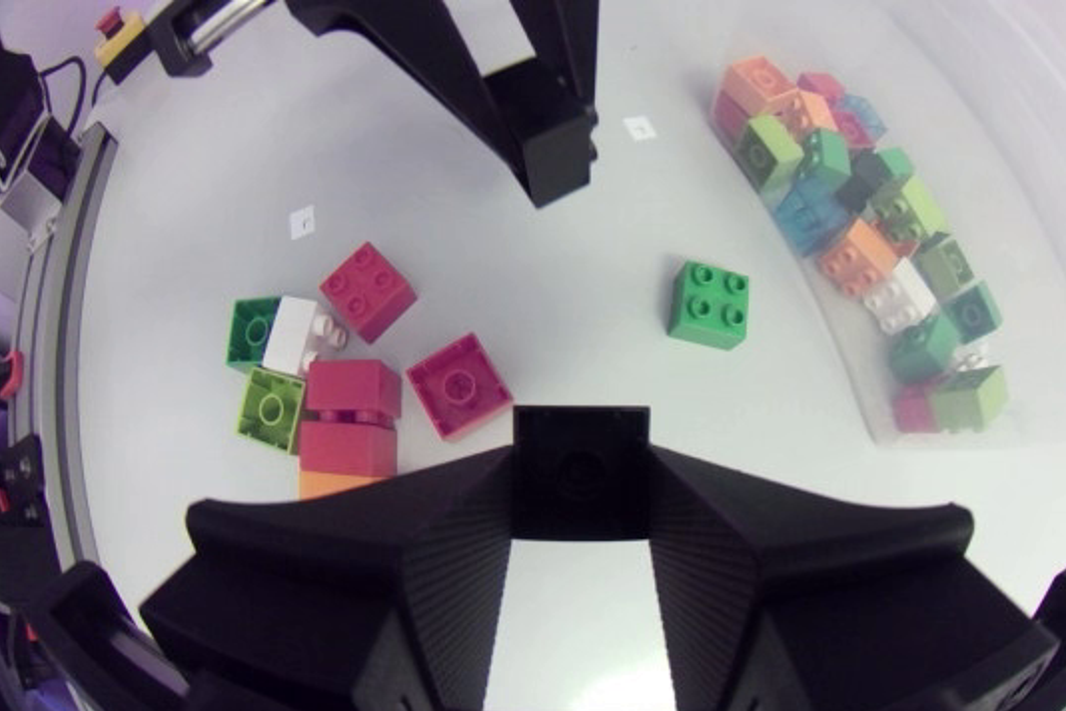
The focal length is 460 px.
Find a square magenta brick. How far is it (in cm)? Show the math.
Location: (456, 382)
Edges: (425, 408), (492, 367)
Span in the image = √((492 − 425)² + (408 − 367)²) = 79 px
Physical span ≈ 3.2 cm
Distance from the camera = focal length × physical span ÷ span in the image = 460 × 3.2 ÷ 79 = 18.6 cm
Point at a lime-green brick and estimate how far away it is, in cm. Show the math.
Location: (709, 296)
Edges: (673, 297), (745, 314)
Span in the image = √((745 − 673)² + (314 − 297)²) = 74 px
Physical span ≈ 3.3 cm
Distance from the camera = focal length × physical span ÷ span in the image = 460 × 3.3 ÷ 74 = 20.5 cm
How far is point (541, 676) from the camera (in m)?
0.155
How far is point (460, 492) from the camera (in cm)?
6.1
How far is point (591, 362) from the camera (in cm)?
20.0
